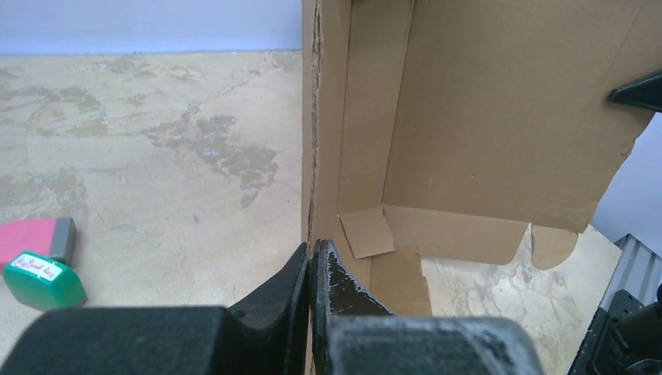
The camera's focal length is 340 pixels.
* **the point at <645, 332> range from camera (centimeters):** 39.5
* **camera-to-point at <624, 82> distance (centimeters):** 30.3
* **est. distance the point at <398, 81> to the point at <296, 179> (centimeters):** 18.9
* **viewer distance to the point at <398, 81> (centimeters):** 33.6
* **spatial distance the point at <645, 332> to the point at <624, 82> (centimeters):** 30.2
